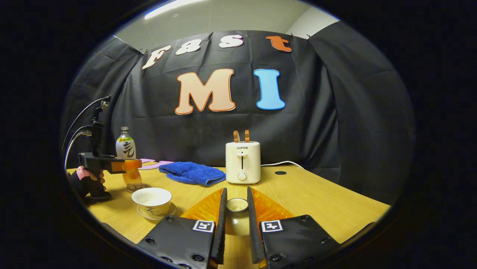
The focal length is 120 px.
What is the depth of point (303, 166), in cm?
62.9
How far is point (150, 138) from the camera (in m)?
0.733
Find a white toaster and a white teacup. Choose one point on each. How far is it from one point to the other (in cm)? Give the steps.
White toaster: pixel (242, 151), depth ≈ 40.3 cm
White teacup: pixel (153, 198), depth ≈ 17.2 cm
Gap across the image ≈ 21.3 cm
Depth gap = 40.3 - 17.2 = 23.1 cm
Straight-line distance = √(gap across the image² + depth gap²) = √(21.3² + 23.1²) = 31.4 cm
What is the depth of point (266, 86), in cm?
63.5
